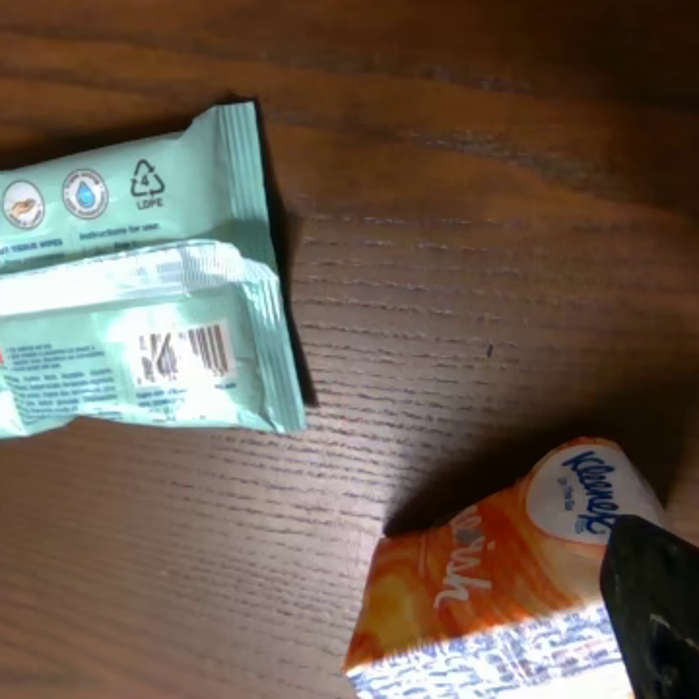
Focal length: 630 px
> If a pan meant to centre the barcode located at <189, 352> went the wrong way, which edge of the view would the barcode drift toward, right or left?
left
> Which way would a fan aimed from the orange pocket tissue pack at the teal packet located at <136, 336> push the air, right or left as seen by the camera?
left
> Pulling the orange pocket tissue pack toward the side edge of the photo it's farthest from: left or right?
left
